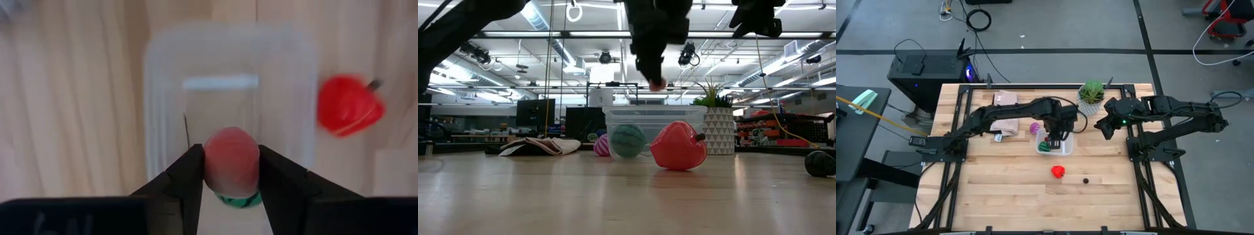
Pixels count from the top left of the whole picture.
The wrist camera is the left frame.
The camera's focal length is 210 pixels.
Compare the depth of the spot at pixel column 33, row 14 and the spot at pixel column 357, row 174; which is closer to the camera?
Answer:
Pretty sure it's the spot at pixel column 33, row 14.
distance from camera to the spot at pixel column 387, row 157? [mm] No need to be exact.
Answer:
257 millimetres, roughly.
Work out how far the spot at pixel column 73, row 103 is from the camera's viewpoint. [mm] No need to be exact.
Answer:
I'd estimate 230 millimetres.
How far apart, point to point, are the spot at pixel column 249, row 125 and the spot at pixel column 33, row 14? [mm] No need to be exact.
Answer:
~258 millimetres
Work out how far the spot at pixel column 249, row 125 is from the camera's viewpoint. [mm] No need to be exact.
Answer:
That's 243 millimetres.
